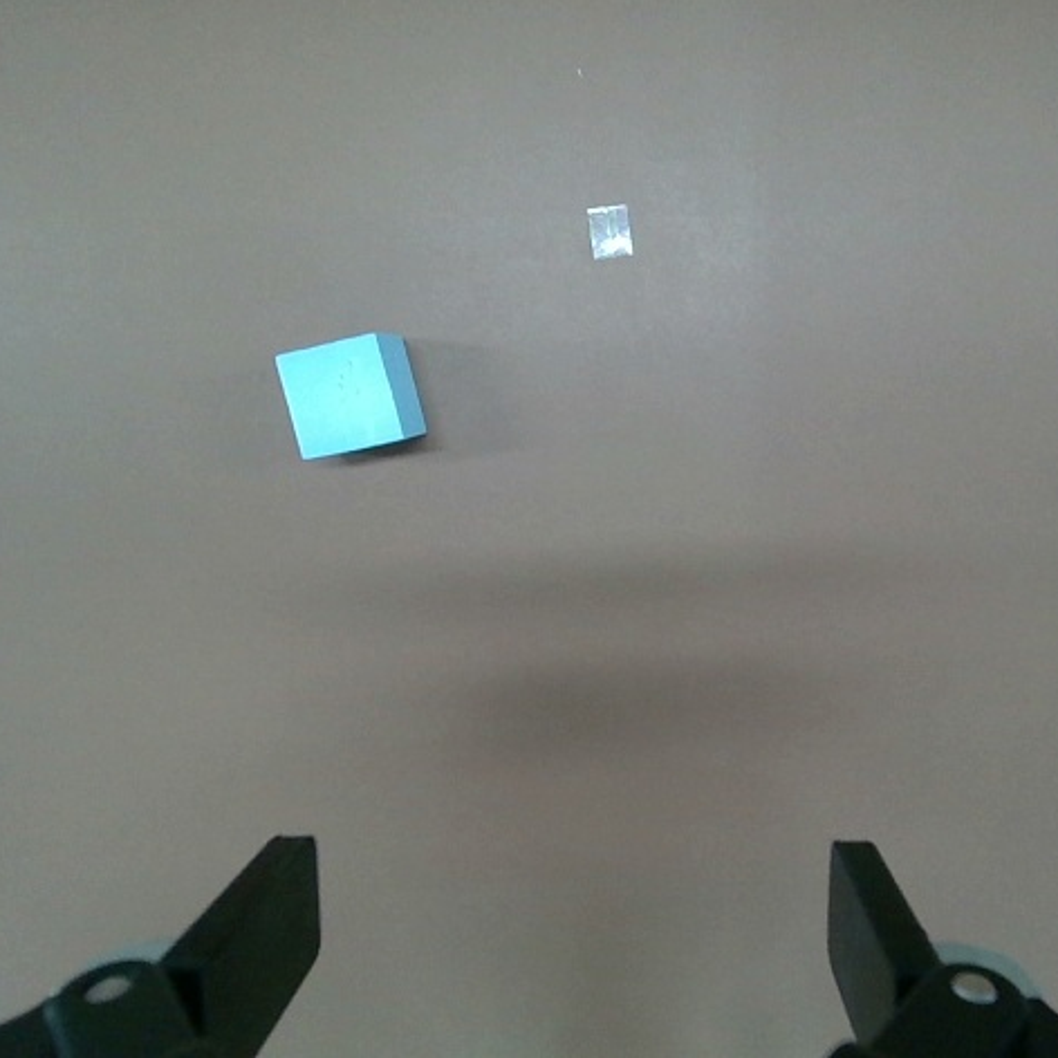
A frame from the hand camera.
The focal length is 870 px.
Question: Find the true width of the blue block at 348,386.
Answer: 7.1 centimeters

